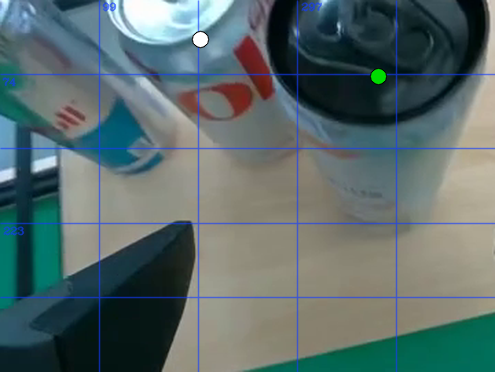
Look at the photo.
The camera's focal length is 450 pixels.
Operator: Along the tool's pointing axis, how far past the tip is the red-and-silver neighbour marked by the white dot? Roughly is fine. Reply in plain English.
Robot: In the pointing direction, the distance still to close between the jaws and the red-and-silver neighbour marked by the white dot is 3 inches.
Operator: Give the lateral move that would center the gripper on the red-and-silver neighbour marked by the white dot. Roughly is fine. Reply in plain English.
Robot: For the fingers to line up with the red-and-silver neighbour marked by the white dot, the hand should shift 2 inches to the left.
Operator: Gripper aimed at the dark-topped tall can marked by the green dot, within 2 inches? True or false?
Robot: True.
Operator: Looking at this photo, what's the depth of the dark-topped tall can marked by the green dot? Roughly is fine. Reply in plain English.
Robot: The distance from the camera to the dark-topped tall can marked by the green dot comes out to 4 inches.
